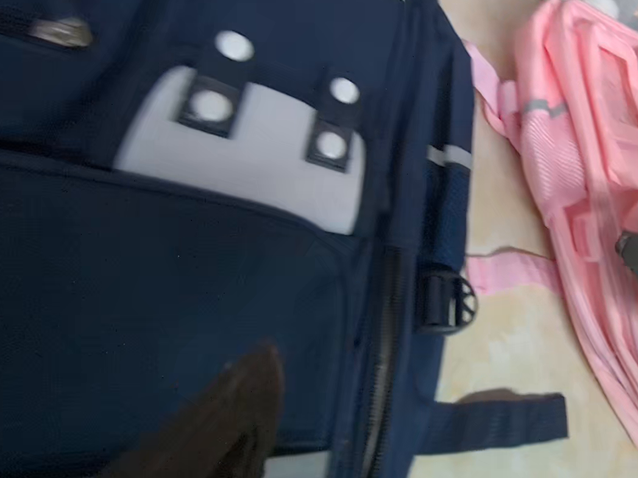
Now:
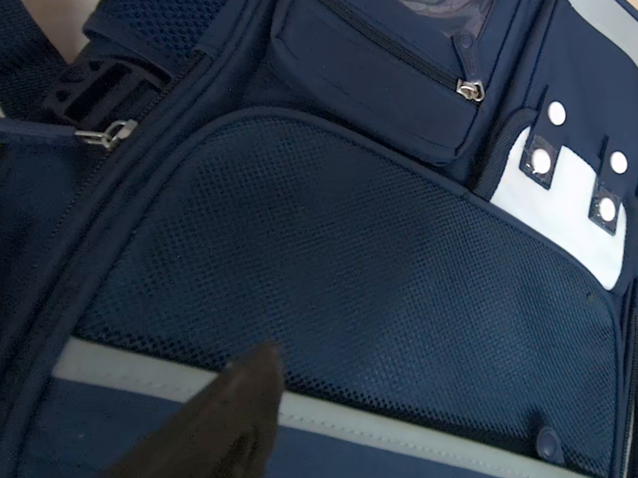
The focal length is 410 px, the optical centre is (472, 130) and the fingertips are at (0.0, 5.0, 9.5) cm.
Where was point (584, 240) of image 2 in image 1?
[297, 186]
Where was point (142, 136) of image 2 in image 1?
out of view
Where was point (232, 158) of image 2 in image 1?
out of view
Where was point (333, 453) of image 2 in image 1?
out of view
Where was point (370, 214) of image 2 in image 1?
out of view
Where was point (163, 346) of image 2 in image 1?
out of view
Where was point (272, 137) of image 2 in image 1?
out of view
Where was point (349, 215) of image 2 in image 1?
out of view
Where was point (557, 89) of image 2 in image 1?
[235, 18]
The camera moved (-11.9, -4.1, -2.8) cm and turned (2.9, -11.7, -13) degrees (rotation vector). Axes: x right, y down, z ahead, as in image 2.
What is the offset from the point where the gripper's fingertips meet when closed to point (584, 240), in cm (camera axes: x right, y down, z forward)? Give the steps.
In image 1: (297, 186)
Lens distortion: small
Without the rotation = (297, 186) rotated by (-2.9, 11.7, 13) degrees = (378, 173)
Disparity in x = 378 - 584 = -206 px
Pixels from centre = 378 - 472 = -94 px
Depth = (focal length × move right - pixels from centre × move ahead) / disparity = (410 × (-11.9) - (-94) × (-2.8)) / (-206) = (-4879 - 263.2) / (-206) = -5142.2 / (-206) = 25.0 cm
Right of the camera ≈ 6.8 cm
Down from the camera ≈ 6.3 cm
From the fingertips = (right, down, depth) - fingertips = (6.8, 6.3, 25.0) - (0.0, 5.0, 9.5) = (6.8, 1.3, 15.5) cm
Between the fingers? no
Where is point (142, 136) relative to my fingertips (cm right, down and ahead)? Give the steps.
In image 1: out of view, so can't triangulate
Depth ≈ 16.0 cm
Right of the camera = (x - centre x) × depth / focal length = (142 - 472) × 16.0 / 410 = -12.9 cm
Down from the camera = (y - centre y) × depth / focal length = (136 - 130) × 16.0 / 410 = 0.2 cm
From the fingertips = (right, down, depth) - fingertips = (-12.9, 0.2, 16.0) - (0.0, 5.0, 9.5) = (-12.9, -4.8, 6.5) cm
Between the fingers? no
